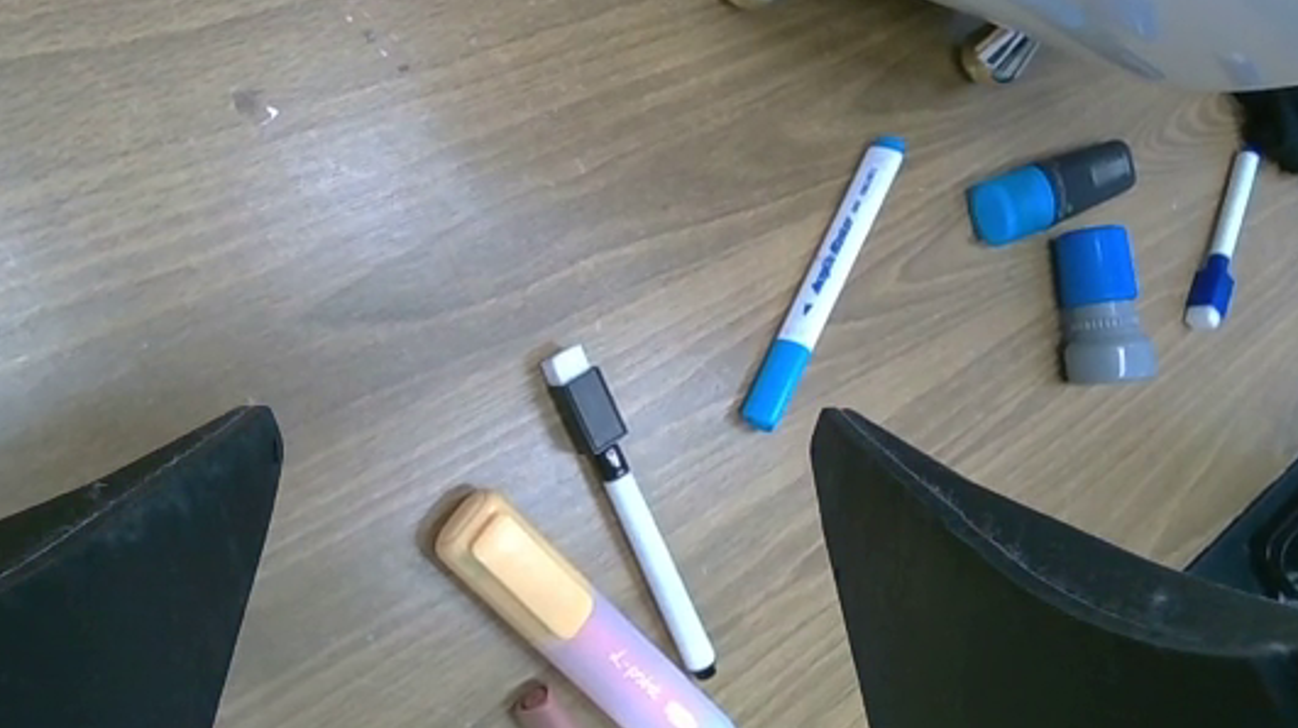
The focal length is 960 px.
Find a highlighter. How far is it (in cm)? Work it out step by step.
Position in the image: (509, 565)
Endpoints: (562, 672), (620, 612)
Apparent size = √((620 - 562)² + (672 - 612)²) = 83 px
Real size ≈ 2.3 cm
Distance = focal length × real size / apparent size = 960 × 2.3 / 83 = 26.6 cm
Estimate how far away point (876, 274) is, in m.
0.35
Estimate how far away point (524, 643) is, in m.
0.27
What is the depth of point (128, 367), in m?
0.23
